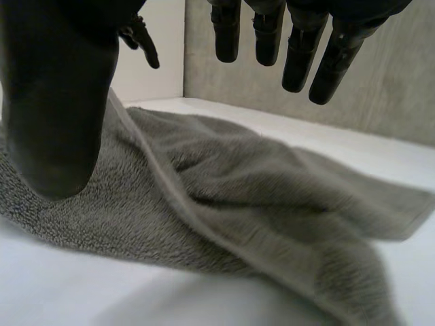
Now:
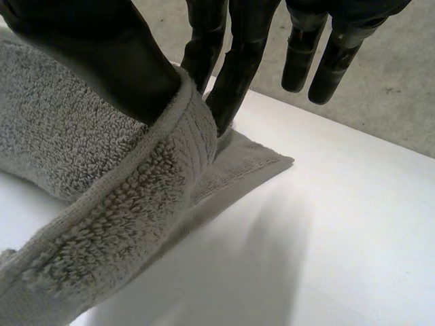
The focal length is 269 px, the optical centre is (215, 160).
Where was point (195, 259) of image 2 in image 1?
out of view
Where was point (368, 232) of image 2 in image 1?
out of view
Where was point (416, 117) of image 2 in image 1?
out of view
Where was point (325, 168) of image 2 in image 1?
out of view
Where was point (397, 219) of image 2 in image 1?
out of view
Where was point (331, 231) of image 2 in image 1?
out of view
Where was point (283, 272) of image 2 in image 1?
out of view
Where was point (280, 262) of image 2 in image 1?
out of view
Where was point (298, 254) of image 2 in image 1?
out of view
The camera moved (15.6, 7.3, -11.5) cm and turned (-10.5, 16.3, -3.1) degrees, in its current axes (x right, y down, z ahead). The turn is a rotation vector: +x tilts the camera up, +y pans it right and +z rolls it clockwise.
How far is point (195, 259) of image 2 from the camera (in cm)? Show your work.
Match in image 1: out of view, so can't triangulate
Depth ≈ 25.0 cm
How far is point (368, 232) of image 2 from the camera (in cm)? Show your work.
Match in image 1: out of view, so can't triangulate
Depth ≈ 32.0 cm
